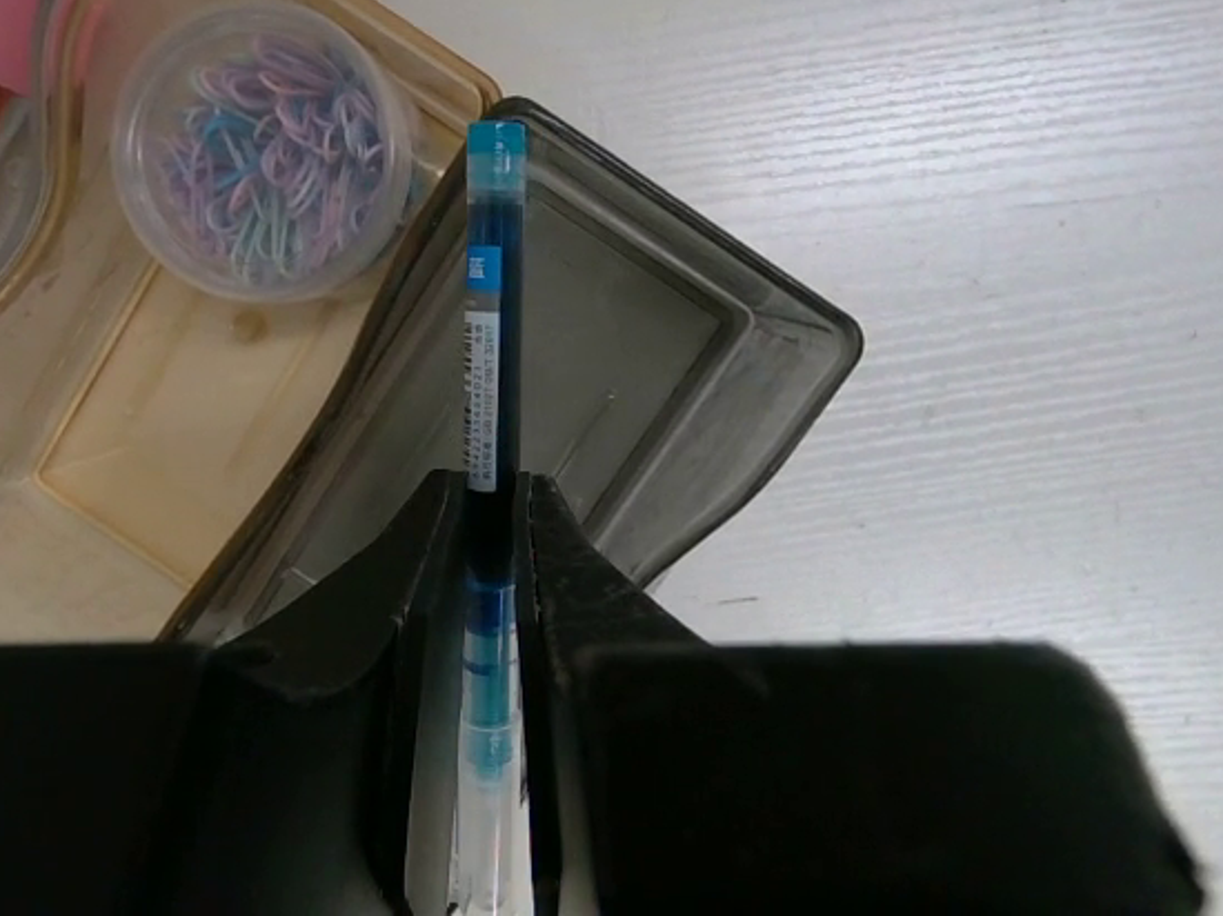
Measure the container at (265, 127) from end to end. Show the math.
Physical size ≈ 5.6 cm
Edges: (263, 1), (263, 301)
Apparent size = 301 − 1 = 300 px
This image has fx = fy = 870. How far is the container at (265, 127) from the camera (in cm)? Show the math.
Distance from the camera = focal length × physical size / apparent size = 870 × 5.6 / 300 = 16.2 cm
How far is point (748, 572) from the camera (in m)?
0.23
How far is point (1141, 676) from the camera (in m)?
0.22
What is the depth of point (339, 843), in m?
0.06
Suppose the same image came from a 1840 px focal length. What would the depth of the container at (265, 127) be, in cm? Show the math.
Distance from the camera = focal length × physical size / apparent size = 1840 × 5.6 / 300 = 34.3 cm
